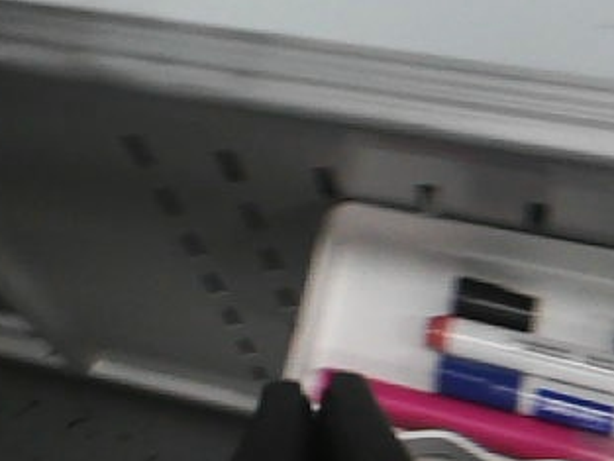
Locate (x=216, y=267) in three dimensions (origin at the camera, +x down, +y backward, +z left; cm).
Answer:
(1.9, -48.7, 4.6)

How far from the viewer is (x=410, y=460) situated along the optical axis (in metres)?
0.091

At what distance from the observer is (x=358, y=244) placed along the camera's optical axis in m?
0.385

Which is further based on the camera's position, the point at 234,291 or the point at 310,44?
the point at 234,291

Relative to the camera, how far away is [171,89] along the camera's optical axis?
0.798 ft

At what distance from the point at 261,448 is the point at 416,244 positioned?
0.292m

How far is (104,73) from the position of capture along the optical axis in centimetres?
24.7

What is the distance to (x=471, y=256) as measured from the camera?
37.8cm

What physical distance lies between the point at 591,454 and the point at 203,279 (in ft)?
0.754

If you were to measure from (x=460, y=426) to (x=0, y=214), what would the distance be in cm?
26.7

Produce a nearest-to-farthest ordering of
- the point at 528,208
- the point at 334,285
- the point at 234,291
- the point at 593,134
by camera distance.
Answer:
the point at 593,134, the point at 528,208, the point at 334,285, the point at 234,291

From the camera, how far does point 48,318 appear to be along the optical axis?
0.630m

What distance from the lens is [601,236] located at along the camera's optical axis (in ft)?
1.190

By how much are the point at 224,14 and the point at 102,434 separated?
3.022ft

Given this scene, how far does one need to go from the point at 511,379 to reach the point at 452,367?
2.2 centimetres

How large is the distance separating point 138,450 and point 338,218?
0.758 m

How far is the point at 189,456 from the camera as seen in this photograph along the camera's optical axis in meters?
1.057

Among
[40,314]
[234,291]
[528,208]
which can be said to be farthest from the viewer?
[40,314]

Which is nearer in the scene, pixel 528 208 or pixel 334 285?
pixel 528 208

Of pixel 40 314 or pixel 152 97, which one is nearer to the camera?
pixel 152 97

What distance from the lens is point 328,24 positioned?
0.757 feet

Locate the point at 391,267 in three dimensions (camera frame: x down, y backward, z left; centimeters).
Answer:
(1.5, -38.2, -3.4)

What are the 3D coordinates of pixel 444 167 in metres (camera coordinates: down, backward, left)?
(-0.022, -0.336, -0.048)
